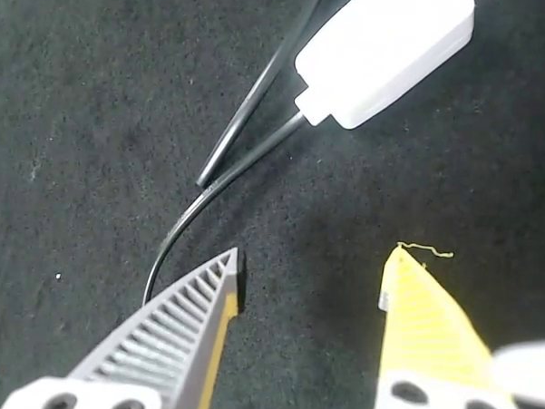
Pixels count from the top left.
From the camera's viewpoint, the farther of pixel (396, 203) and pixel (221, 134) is pixel (221, 134).
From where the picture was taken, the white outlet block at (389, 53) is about 12.1 cm away.
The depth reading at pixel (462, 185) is 12.7 cm.
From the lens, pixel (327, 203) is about 14.2 cm away.
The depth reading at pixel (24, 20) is 21.7 cm.
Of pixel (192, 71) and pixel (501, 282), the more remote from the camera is pixel (192, 71).
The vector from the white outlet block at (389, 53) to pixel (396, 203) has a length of 4.6 cm.
